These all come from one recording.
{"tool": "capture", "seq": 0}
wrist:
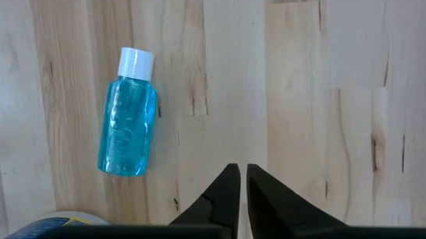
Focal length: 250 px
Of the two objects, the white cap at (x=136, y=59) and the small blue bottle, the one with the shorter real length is the white cap.
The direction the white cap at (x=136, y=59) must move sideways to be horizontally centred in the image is right.
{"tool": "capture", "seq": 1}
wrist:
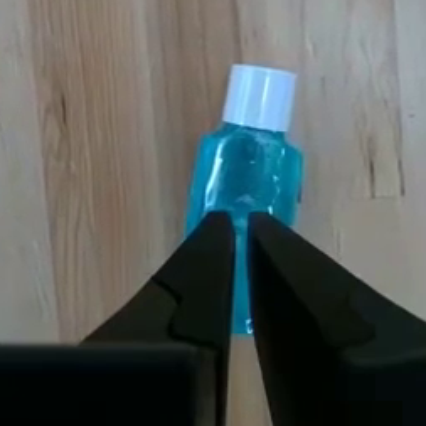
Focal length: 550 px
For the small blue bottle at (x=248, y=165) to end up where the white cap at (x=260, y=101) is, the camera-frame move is 0.3cm right, 2.1cm up and 0.3cm back.
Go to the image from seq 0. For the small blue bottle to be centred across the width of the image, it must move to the right.
